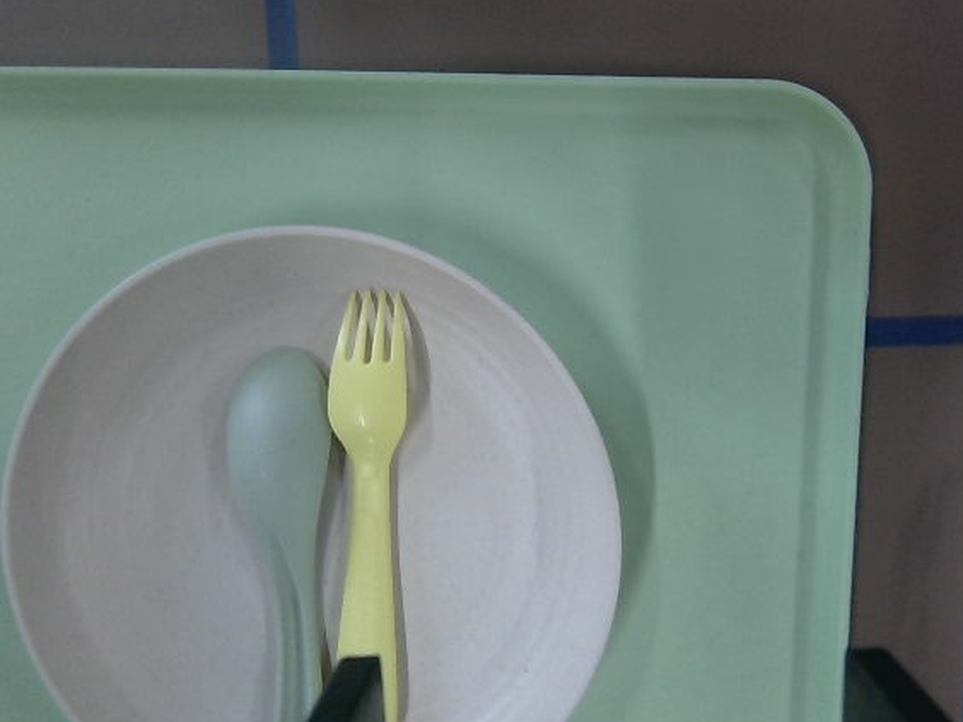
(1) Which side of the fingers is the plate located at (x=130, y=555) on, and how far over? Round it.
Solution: Best guess: 16 cm to the left.
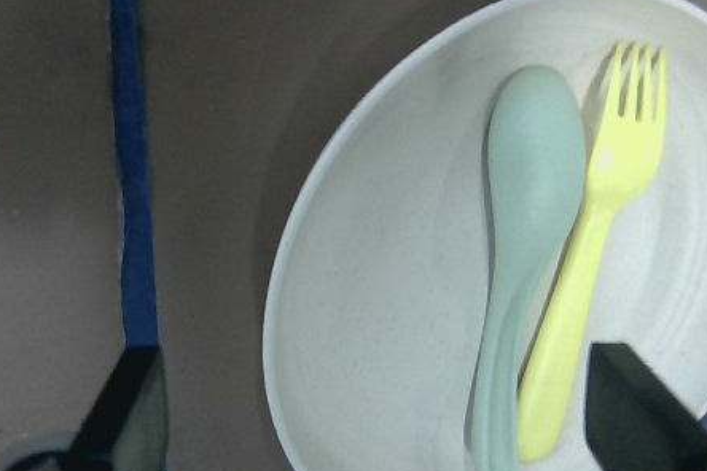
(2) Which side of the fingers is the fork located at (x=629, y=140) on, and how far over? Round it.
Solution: Best guess: 9 cm to the right.
